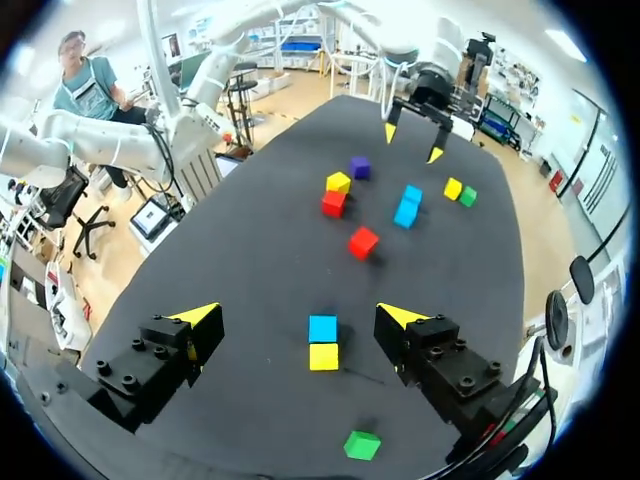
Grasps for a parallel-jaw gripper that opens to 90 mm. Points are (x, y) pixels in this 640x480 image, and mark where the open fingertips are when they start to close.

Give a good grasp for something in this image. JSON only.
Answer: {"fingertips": [[348, 237], [375, 258]]}

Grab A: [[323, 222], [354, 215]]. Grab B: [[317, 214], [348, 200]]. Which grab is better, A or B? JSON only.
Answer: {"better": "B", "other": "slips"}

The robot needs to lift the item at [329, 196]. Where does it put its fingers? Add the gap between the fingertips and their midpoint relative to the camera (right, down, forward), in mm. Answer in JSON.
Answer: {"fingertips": [[318, 202], [348, 212]], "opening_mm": 53, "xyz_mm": [44, -43, 347]}

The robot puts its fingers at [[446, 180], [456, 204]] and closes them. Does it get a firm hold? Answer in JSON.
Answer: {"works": true}

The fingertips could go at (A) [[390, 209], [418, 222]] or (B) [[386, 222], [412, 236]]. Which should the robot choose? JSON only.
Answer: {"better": "A", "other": "misses"}

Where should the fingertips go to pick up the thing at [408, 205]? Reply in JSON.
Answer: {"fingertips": [[394, 202], [420, 215]]}

